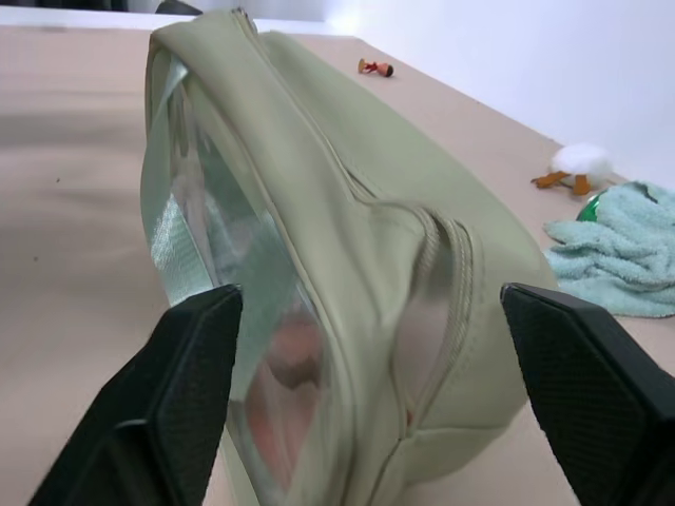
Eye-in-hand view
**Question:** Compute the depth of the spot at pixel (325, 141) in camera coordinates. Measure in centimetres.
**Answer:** 13.5 cm

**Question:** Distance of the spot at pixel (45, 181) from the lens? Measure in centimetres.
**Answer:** 32.6 cm

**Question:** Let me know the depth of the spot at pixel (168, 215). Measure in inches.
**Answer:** 7.7 in

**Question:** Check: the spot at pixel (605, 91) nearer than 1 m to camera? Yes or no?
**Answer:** yes

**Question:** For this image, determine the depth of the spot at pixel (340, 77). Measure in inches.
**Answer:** 6.9 in

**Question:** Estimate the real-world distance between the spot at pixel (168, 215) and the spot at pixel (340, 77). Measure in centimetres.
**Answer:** 10.0 cm

